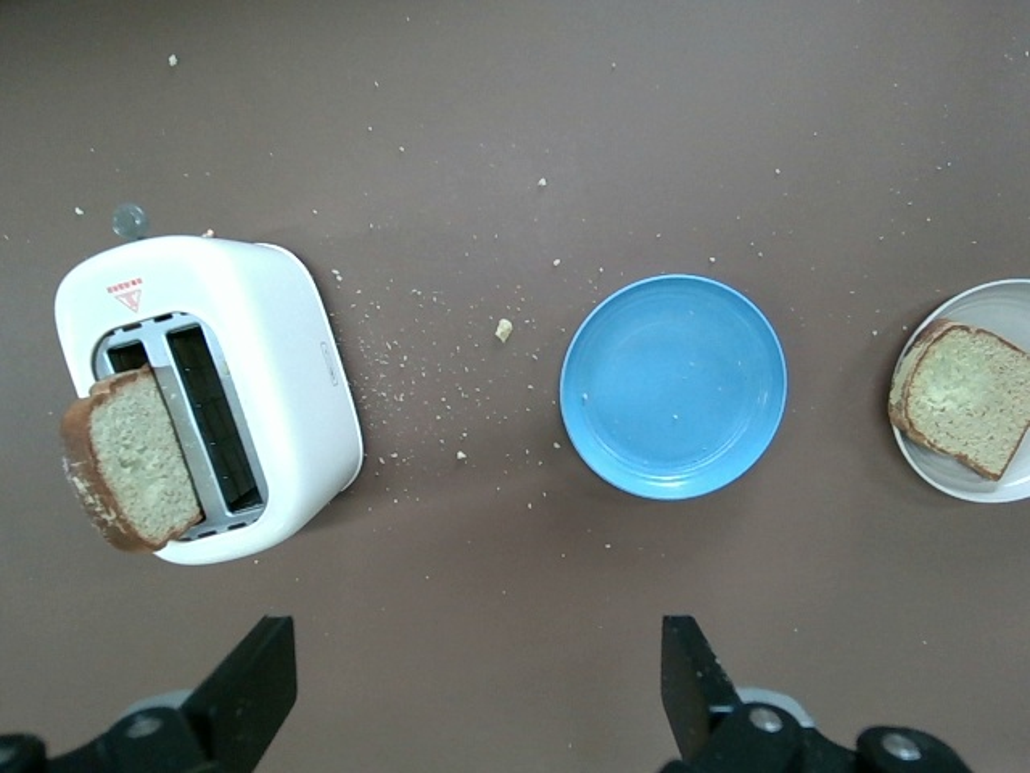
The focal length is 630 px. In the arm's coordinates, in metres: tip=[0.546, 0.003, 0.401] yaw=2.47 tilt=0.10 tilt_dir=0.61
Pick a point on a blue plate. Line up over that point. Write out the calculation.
Blue plate: pixel (673, 371)
Where the gripper would land: (522, 379)
Gap right in the picture ~ 0.135 m
Gap up in the picture ~ 0.007 m
Picture right, in the arm's axes = (cos(yaw), sin(yaw)) = (cos(2.47), sin(2.47)) = (-0.783, 0.622)
Picture up, in the arm's axes = (-sin(yaw), cos(yaw)) = (-0.622, -0.783)
Move = gap right * picture right + gap up * picture up = 0.135 * (-0.783, 0.622) + 0.007 * (-0.622, -0.783) = (-0.110, 0.078) m
Target = tip + move = (0.546, 0.003) + (-0.110, 0.078) = (0.436, 0.081) m
Length of the move = sqrt((-0.110)**2 + 0.078**2) = 0.135 m
Lined up already (within 0.02 m)? 0.135 >= 0.02, so no
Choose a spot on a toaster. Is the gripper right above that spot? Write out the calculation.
Toaster: pixel (227, 321)
Where the gripper would land: (522, 379)
Gap right in the picture ~ -0.185 m
Gap up in the picture ~ 0.066 m
Picture right, in the arm's axes = (cos(yaw), sin(yaw)) = (cos(2.47), sin(2.47)) = (-0.783, 0.622)
Picture up, in the arm's axes = (-sin(yaw), cos(yaw)) = (-0.622, -0.783)
Move = gap right * picture right + gap up * picture up = -0.185 * (-0.783, 0.622) + 0.066 * (-0.622, -0.783) = (0.104, -0.167) m
Target = tip + move = (0.546, 0.003) + (0.104, -0.167) = (0.650, -0.164) m
Length of the move = sqrt(0.104**2 + (-0.167)**2) = 0.197 m
Lined up (within 0.02 m)? 0.197 >= 0.02, so no
